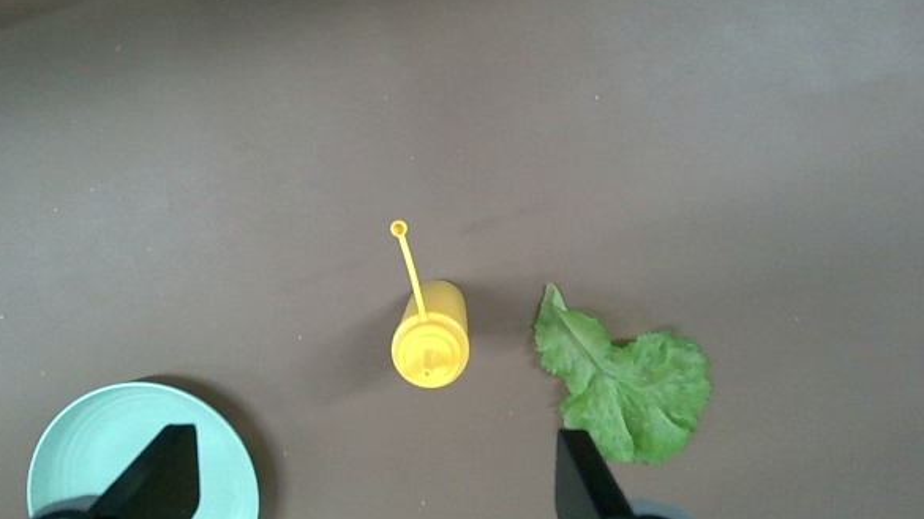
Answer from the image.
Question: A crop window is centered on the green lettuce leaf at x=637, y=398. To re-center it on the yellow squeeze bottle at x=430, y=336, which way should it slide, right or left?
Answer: left

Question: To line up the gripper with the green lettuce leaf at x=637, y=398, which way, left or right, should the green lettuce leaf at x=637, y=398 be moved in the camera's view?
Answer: left

